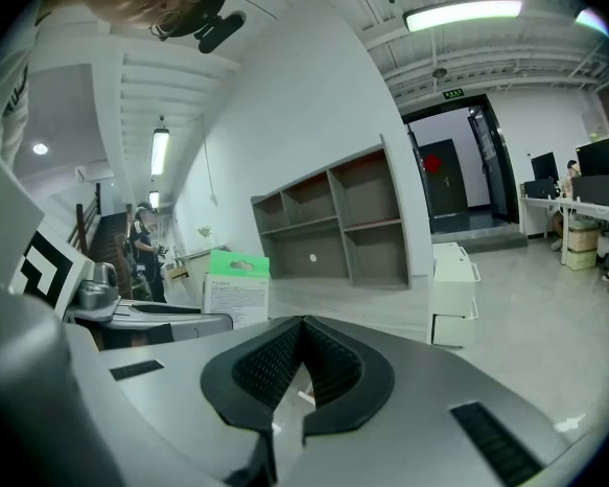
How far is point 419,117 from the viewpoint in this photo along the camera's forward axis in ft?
6.562

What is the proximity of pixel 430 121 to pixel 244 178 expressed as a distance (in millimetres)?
3566

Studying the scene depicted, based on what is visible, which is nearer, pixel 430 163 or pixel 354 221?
pixel 354 221

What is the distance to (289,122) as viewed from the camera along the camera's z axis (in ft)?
2.638

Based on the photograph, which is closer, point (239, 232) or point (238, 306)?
point (238, 306)

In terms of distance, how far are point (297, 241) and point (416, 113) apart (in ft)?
10.582

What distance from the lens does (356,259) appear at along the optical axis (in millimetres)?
750

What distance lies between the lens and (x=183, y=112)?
1.333 meters

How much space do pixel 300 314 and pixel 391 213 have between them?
0.567 metres

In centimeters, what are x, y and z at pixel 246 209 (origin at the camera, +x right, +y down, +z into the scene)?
(-49.9, -28.6, 128.5)

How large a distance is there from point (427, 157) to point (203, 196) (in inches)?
211.62

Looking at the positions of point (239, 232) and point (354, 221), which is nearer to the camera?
point (354, 221)

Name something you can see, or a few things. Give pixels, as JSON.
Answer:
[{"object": "white drawer cabinet", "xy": [453, 293]}]

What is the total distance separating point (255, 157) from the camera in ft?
3.481

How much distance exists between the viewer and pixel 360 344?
2.62 inches

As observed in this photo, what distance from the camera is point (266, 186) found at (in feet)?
3.470

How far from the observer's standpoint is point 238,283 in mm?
154

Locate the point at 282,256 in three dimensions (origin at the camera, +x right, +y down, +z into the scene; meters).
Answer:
(-0.160, 0.096, 1.142)
